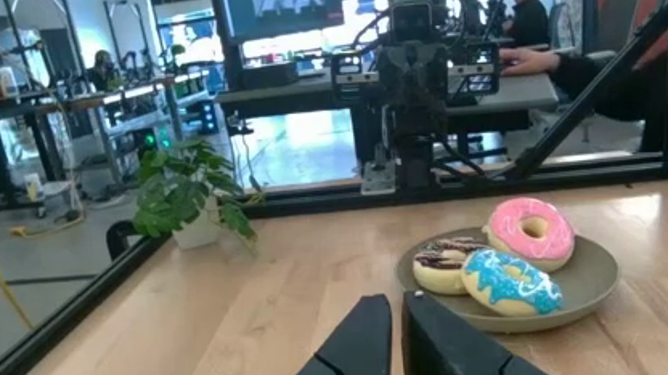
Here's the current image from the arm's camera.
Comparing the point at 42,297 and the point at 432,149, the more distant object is the point at 42,297.
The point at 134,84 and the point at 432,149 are 3.23 m apart.
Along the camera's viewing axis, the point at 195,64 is 4.16 m out.
